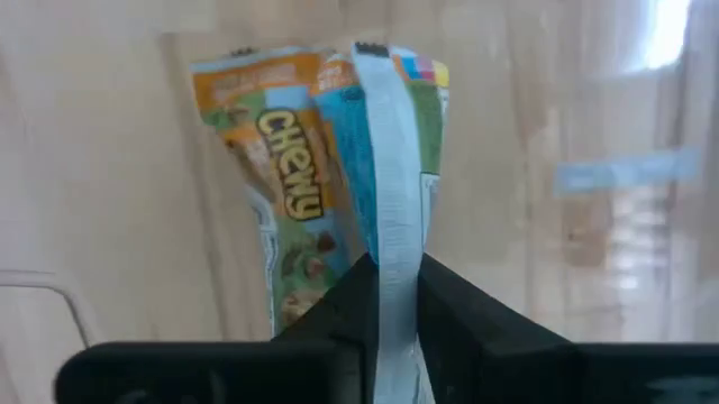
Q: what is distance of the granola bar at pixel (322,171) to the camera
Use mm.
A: 110 millimeters
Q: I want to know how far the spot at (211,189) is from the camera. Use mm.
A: 139 millimeters
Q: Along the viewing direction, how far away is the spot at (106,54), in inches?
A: 5 inches
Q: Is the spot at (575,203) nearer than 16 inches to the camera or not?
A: Yes
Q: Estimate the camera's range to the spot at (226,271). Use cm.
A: 14 centimeters
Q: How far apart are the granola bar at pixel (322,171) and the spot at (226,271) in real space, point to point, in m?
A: 0.07 meters
